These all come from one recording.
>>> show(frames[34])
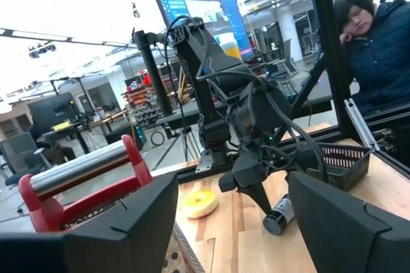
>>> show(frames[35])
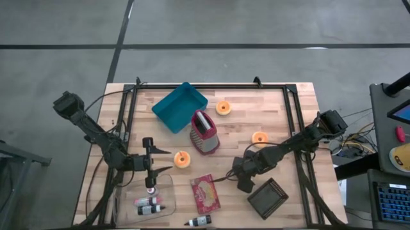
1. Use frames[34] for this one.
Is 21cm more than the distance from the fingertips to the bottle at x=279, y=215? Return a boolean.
false
